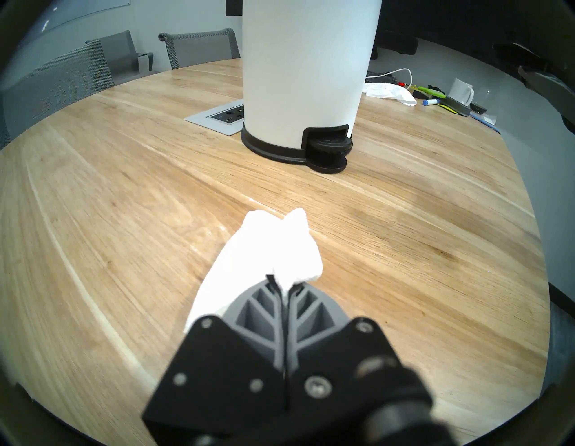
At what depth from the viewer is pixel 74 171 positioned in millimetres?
256

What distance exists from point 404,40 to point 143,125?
3.170 feet

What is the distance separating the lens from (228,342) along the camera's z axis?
66 mm

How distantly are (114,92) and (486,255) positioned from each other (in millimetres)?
888

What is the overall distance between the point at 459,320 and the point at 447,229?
0.112 meters

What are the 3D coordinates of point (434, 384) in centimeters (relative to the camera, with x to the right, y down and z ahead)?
(10.1, 11.1, 12.2)

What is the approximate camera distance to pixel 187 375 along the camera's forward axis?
0.054 metres

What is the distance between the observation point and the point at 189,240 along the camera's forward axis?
193mm

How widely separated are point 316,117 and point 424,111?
0.528 metres

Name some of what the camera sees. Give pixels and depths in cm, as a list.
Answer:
- power outlet plate (218, 118): 39.2 cm

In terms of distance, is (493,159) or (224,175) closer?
(224,175)

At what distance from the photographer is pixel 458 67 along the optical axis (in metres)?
0.716

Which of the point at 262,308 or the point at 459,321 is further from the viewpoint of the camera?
the point at 459,321

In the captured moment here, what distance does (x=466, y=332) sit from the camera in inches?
5.82

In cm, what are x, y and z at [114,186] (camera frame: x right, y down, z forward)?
(-20.5, -4.2, 23.7)

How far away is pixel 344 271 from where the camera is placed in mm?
184

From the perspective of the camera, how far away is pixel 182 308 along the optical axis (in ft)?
0.491

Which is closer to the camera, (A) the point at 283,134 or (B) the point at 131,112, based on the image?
(A) the point at 283,134
